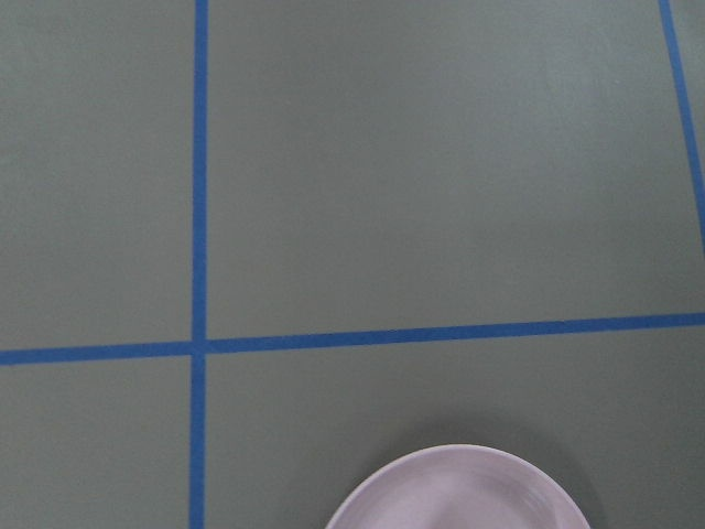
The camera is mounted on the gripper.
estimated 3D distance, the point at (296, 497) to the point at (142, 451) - 10.7 cm
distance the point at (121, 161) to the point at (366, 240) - 18.4 cm
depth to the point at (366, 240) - 37.5 cm
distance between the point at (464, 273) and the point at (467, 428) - 11.0 cm
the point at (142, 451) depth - 33.8 cm
